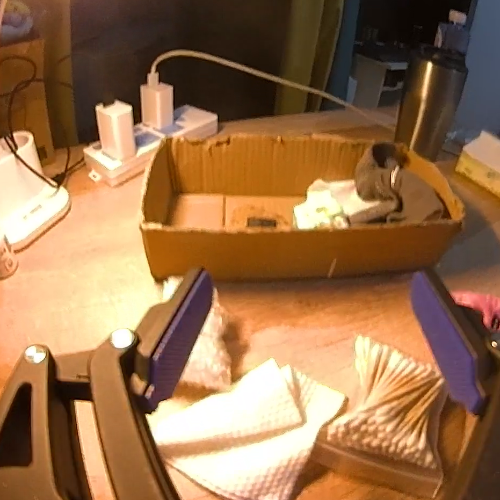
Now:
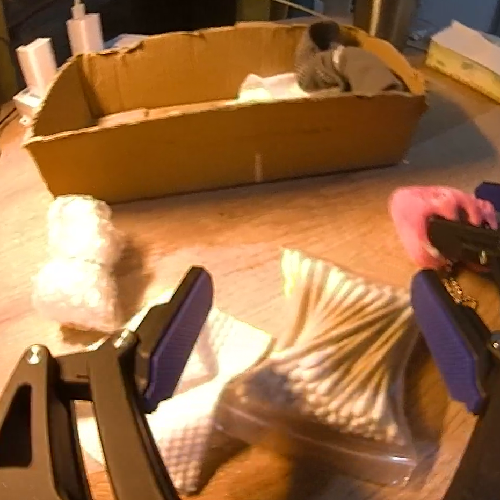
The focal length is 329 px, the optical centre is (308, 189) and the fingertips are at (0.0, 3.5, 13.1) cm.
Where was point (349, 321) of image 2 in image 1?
[404, 386]
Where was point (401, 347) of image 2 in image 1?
[437, 402]
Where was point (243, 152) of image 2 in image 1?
[322, 256]
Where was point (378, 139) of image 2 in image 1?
[422, 252]
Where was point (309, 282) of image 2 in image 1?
[377, 359]
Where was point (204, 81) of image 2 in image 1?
[278, 178]
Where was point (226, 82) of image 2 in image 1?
[296, 182]
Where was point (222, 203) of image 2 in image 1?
[300, 292]
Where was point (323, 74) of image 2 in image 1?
[381, 189]
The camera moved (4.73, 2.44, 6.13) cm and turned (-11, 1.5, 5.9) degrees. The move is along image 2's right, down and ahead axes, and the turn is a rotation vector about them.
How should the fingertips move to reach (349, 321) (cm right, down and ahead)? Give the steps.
Match in image 1: (404, 386)
Lens distortion: too large to triangulate
Estimated depth ~ 12.7 cm
Right of the camera ~ 1.7 cm
Down from the camera ~ 5.5 cm
From the fingertips = (right, down, depth) - fingertips = (1.7, 5.5, 12.7) - (0.0, 3.5, 13.1) = (1.7, 2.0, -0.4) cm
Between the fingers? no
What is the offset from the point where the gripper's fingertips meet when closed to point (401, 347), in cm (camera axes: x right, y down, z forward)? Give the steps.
Match in image 1: (437, 402)
Lens distortion: too large to triangulate
Estimated depth ~ 12.8 cm
Right of the camera ~ 4.1 cm
Down from the camera ~ 6.9 cm
From the fingertips = (right, down, depth) - fingertips = (4.1, 6.9, 12.8) - (0.0, 3.5, 13.1) = (4.1, 3.4, -0.3) cm
Between the fingers? no
